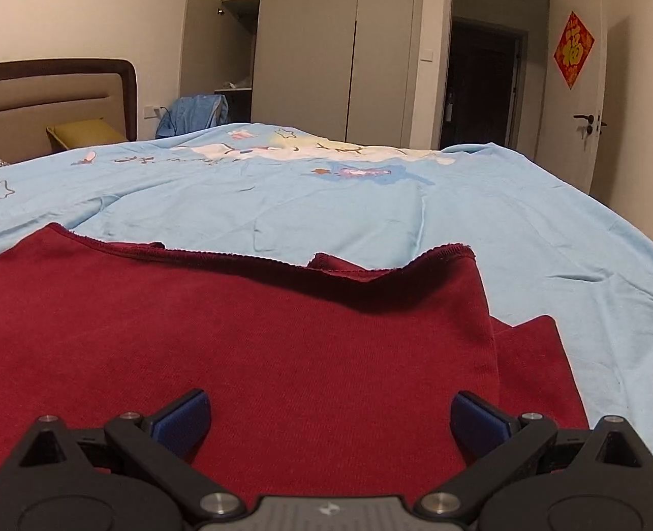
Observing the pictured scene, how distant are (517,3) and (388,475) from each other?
3893 millimetres

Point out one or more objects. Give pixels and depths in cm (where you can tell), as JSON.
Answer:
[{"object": "dark red garment", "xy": [236, 347], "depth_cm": 18.6}, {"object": "yellow pillow", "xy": [83, 134], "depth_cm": 150.7}, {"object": "doorway", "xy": [485, 72], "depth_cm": 358.9}, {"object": "light blue bed sheet", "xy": [556, 235], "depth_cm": 44.8}, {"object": "sleeve", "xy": [535, 357], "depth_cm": 17.6}, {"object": "headboard", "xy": [22, 98]}]

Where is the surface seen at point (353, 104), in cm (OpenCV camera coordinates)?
(19.8, -122.0, 266.4)

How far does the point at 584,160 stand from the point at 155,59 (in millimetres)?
2892

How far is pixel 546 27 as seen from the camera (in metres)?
2.79

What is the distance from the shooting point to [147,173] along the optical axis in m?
0.78

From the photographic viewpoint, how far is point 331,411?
0.15 m

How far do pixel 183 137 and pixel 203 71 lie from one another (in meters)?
1.91

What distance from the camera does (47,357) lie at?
15.5 centimetres

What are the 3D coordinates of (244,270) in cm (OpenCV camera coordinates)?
(-5.7, 0.3, 25.9)

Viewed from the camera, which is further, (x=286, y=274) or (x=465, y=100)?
(x=465, y=100)

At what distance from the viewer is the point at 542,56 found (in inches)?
118.01

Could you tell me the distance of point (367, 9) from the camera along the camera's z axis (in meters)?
2.37

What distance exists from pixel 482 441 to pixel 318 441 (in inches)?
2.49

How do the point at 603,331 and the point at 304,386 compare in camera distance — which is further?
the point at 603,331

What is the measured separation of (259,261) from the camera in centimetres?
26.0

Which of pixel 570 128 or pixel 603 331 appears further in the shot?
pixel 570 128

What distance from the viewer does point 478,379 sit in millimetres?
168
